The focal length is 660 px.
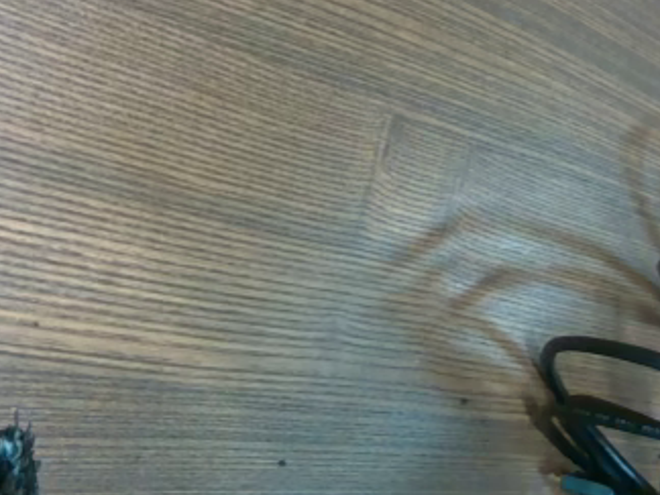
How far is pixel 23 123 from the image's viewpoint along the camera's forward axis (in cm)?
17.5

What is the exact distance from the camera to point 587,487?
0.29 metres

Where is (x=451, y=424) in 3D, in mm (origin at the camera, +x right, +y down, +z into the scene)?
(47, 69, 257)

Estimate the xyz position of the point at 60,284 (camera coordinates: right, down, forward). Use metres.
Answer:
(-0.074, 0.010, 0.184)

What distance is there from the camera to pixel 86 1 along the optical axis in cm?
17.8

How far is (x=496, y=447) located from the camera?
0.884 ft

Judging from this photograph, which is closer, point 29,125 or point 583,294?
point 29,125

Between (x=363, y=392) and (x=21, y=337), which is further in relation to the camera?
(x=363, y=392)

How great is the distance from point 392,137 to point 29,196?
115 millimetres

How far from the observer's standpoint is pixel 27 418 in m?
0.18

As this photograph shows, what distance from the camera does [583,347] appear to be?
0.28m

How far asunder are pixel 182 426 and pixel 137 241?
59 mm

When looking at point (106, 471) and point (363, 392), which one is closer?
point (106, 471)

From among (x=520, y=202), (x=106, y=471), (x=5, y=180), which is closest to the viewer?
(x=5, y=180)

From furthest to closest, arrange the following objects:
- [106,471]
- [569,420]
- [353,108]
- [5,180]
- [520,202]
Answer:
[569,420], [520,202], [353,108], [106,471], [5,180]

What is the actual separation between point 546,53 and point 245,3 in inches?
4.95

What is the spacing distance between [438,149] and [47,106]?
12.9 cm

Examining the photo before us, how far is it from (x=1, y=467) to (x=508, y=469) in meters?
0.23

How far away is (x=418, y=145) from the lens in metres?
0.23

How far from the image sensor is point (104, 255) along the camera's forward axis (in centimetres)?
18.9

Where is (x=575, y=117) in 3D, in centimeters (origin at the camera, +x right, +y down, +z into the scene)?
(10.2, -5.4, 26.8)

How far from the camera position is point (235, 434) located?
0.702 ft
